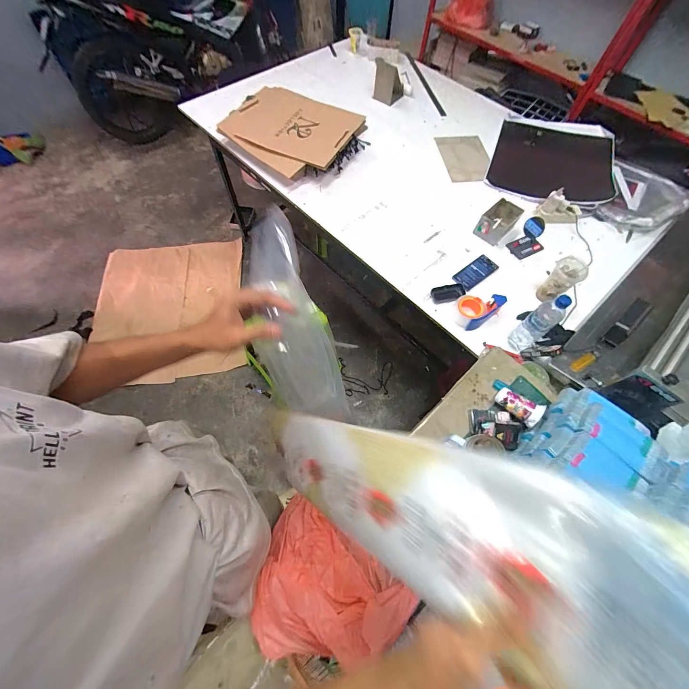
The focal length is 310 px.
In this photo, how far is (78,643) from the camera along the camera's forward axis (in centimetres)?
19.3

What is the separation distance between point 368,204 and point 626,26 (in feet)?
5.654

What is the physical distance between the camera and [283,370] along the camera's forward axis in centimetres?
54.3

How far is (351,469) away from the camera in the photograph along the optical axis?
38.8 centimetres

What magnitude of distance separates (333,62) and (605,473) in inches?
85.44

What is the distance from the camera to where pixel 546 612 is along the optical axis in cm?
21.6

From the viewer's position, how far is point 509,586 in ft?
0.770

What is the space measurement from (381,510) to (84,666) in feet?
0.829

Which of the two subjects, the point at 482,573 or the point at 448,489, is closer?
the point at 482,573

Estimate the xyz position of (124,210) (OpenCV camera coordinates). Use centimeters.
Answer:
(-162.8, -99.3, 230.2)

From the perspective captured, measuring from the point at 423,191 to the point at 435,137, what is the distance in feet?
1.313

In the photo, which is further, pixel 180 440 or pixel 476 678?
pixel 180 440

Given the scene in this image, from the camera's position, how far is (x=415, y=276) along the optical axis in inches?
42.34

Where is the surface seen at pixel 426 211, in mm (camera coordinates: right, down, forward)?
(318, -517, 1210)

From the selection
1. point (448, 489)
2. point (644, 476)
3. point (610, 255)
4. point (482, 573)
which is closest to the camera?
point (482, 573)

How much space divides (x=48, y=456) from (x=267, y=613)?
0.483m

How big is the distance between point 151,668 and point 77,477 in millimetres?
163

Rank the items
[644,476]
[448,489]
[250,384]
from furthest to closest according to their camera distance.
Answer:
[250,384]
[644,476]
[448,489]

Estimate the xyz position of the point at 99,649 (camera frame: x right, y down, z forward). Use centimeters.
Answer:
(-16.4, 20.3, 20.3)

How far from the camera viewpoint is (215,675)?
537 millimetres

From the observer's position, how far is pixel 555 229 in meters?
1.155

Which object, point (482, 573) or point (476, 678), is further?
point (482, 573)

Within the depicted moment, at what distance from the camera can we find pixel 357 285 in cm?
180.8
